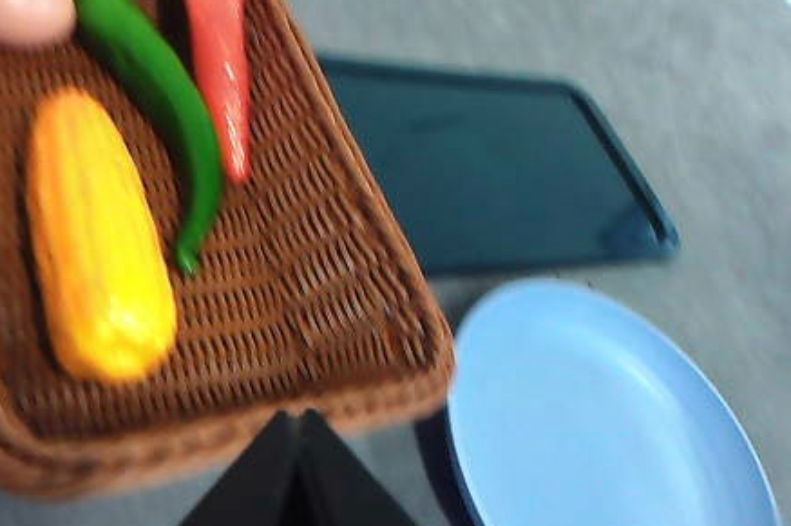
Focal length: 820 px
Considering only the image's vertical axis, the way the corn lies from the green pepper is down.
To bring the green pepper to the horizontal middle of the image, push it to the right.
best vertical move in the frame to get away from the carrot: down
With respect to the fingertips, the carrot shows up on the left side of the frame.
